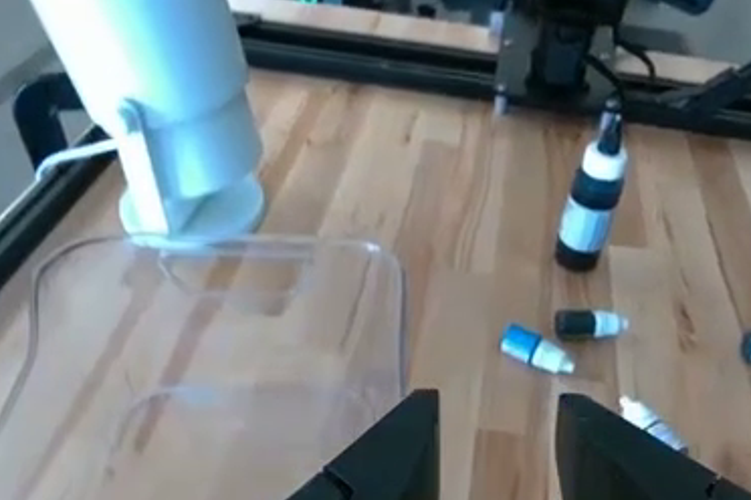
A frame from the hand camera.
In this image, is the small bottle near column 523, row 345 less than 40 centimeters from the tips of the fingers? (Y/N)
Y

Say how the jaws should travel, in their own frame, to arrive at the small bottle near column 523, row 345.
right 3.5 centimeters / down 10.8 centimeters / forward 29.1 centimeters

